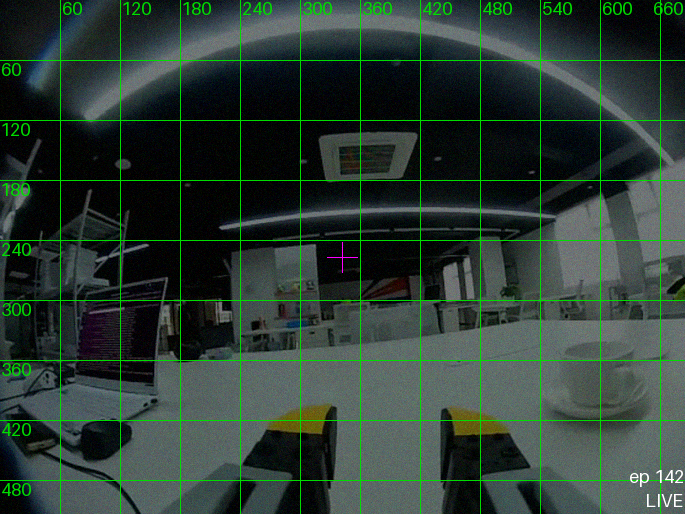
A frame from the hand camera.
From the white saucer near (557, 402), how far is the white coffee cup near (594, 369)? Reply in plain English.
About 0.08 metres apart.

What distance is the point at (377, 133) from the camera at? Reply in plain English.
Looks like 2.22 metres.

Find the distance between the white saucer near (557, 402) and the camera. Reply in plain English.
About 0.20 metres from the camera.

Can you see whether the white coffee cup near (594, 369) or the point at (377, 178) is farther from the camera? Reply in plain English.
The point at (377, 178) is the farther one.

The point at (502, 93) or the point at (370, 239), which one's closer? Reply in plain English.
Pretty sure it's the point at (502, 93).

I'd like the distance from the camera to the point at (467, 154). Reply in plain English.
The depth is 2.72 metres.

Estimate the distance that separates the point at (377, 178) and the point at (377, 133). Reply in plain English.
The distance is about 0.88 metres.

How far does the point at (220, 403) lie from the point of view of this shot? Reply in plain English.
Somewhere near 0.39 metres.

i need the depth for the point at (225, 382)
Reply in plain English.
Approximately 0.55 metres.

